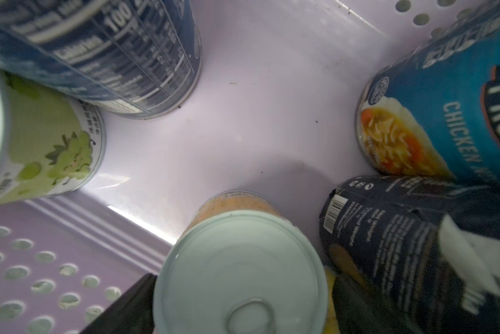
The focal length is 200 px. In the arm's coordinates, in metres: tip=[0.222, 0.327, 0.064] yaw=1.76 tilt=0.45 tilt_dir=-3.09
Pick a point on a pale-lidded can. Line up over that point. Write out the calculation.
Pale-lidded can: at (240, 277)
Going straight down, the gripper lands at: (245, 287)
Offset right in the image: about -0.003 m
Offset up in the image: about 0.013 m
Image right, in the arm's axes = (cos(yaw), sin(yaw)) = (cos(1.76), sin(1.76)) = (-0.188, 0.982)
Image up, in the arm's axes = (-sin(yaw), cos(yaw)) = (-0.982, -0.188)
Move = offset right * image right + offset up * image up = -0.003 * (-0.188, 0.982) + 0.013 * (-0.982, -0.188) = (-0.012, -0.005) m
New position = tip + move = (0.222, 0.327) + (-0.012, -0.005) = (0.210, 0.322) m
Distance to move = sqrt((-0.012)^2 + (-0.005)^2) = 0.013 m
Already lined up (within 0.02 m)? 0.013 < 0.02, so yes
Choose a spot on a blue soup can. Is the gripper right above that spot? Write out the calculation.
Blue soup can: at (435, 123)
Going straight down, the gripper lands at: (245, 287)
Offset right in the image: about 0.080 m
Offset up in the image: about 0.072 m
Image right, in the arm's axes = (cos(yaw), sin(yaw)) = (cos(1.76), sin(1.76)) = (-0.188, 0.982)
Image up, in the arm's axes = (-sin(yaw), cos(yaw)) = (-0.982, -0.188)
Move = offset right * image right + offset up * image up = 0.080 * (-0.188, 0.982) + 0.072 * (-0.982, -0.188) = (-0.086, 0.065) m
New position = tip + move = (0.222, 0.327) + (-0.086, 0.065) = (0.136, 0.392) m
Distance to move = sqrt((-0.086)^2 + 0.065^2) = 0.108 m
Lined up (within 0.02 m)? 0.108 >= 0.02, so no
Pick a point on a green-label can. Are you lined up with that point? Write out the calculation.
Green-label can: at (44, 154)
Going straight down, the gripper lands at: (245, 287)
Offset right in the image: about -0.093 m
Offset up in the image: about 0.058 m
Image right, in the arm's axes = (cos(yaw), sin(yaw)) = (cos(1.76), sin(1.76)) = (-0.188, 0.982)
Image up, in the arm's axes = (-sin(yaw), cos(yaw)) = (-0.982, -0.188)
Move = offset right * image right + offset up * image up = -0.093 * (-0.188, 0.982) + 0.058 * (-0.982, -0.188) = (-0.039, -0.102) m
New position = tip + move = (0.222, 0.327) + (-0.039, -0.102) = (0.183, 0.225) m
Distance to move = sqrt((-0.039)^2 + (-0.102)^2) = 0.109 m
Lined up (within 0.02 m)? 0.109 >= 0.02, so no
